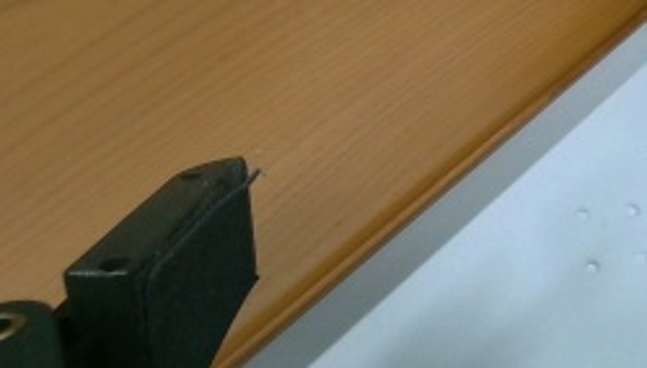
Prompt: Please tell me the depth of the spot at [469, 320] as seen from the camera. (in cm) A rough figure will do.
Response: around 14 cm

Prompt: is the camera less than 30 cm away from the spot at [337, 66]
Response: yes

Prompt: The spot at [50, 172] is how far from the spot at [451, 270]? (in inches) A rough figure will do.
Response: around 4 in

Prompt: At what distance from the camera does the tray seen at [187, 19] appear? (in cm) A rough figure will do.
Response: around 19 cm

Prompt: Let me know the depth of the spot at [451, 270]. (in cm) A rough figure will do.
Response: around 15 cm

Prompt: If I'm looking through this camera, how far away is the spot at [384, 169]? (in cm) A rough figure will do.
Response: around 16 cm

